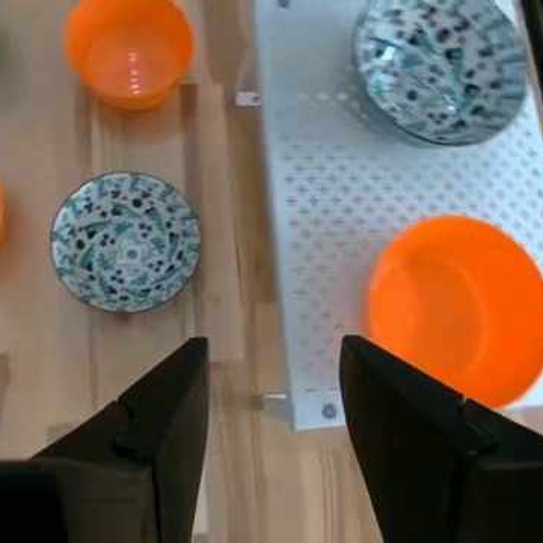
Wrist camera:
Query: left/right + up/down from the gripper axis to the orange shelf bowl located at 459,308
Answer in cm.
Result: Go 14.2 centimetres right and 8.3 centimetres down.
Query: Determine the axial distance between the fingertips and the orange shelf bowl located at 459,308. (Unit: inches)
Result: Around 8.1 inches forward.
